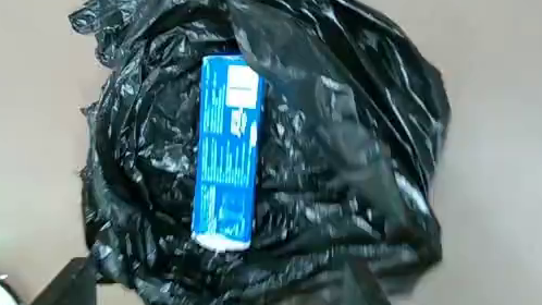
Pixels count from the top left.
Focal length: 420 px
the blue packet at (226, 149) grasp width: 5.5 centimetres
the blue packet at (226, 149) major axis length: 19.0 centimetres
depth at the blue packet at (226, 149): 38.1 centimetres
